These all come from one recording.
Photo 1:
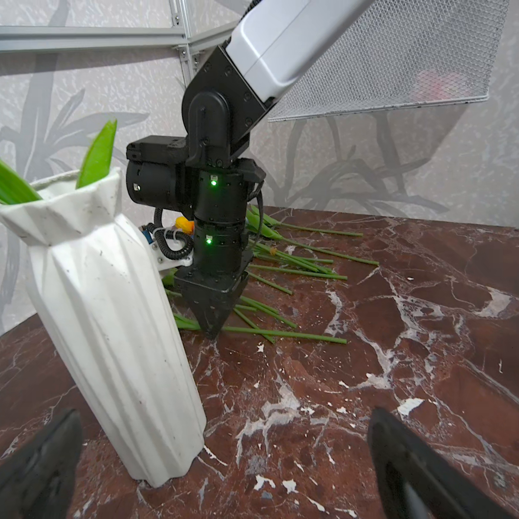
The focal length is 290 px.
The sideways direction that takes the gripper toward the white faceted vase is left.
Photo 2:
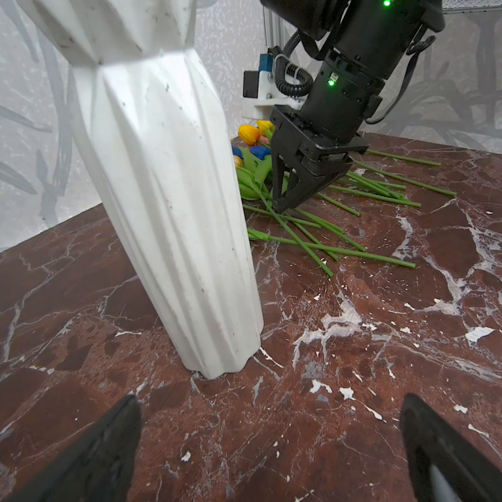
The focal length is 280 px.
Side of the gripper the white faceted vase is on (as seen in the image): left
